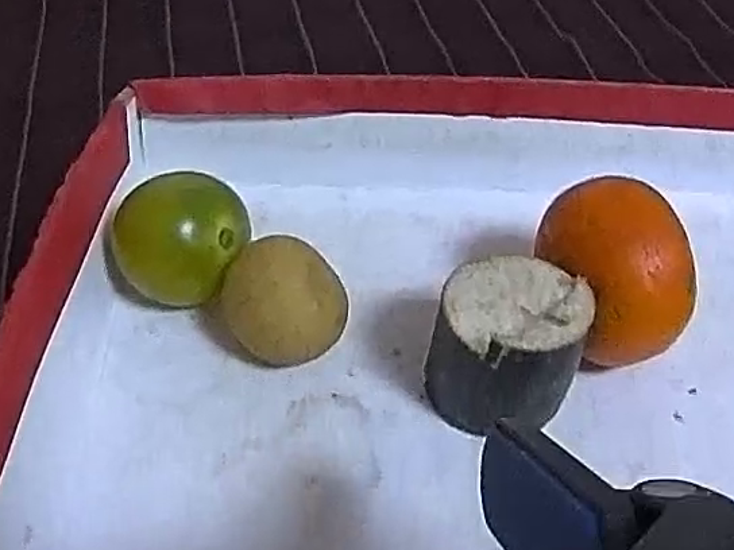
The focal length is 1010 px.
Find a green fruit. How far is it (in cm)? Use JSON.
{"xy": [181, 229], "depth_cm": 23.7}
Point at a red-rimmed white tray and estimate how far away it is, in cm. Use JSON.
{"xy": [196, 529], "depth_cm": 20.1}
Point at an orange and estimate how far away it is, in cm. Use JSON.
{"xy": [615, 236], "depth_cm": 21.2}
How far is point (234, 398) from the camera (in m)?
0.23
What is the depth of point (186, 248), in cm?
23.6
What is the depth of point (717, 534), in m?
0.08
